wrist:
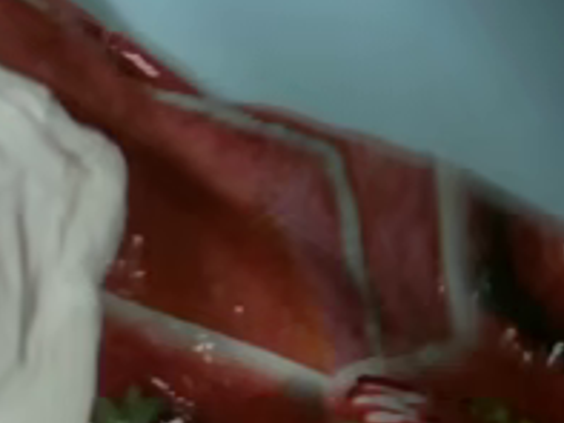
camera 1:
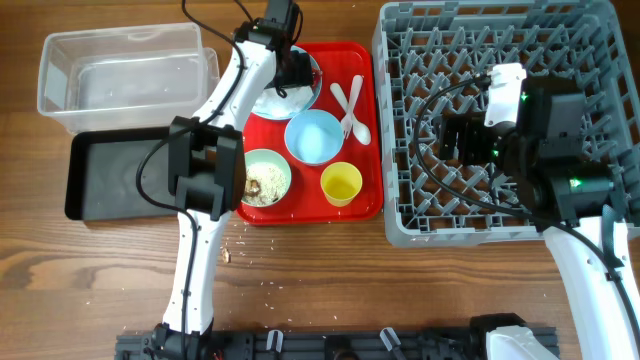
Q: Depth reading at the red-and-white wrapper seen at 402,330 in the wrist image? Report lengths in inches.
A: Depth: 3.8 inches.
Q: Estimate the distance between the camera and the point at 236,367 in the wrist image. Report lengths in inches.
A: It's 3.7 inches away.
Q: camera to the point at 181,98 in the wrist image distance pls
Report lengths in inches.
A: Close to 3.8 inches.
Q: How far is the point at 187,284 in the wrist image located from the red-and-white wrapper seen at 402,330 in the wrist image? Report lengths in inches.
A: It comes to 0.9 inches.
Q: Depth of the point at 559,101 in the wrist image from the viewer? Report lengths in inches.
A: Looks like 4.2 inches.
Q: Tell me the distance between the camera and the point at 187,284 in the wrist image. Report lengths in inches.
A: About 3.7 inches from the camera.
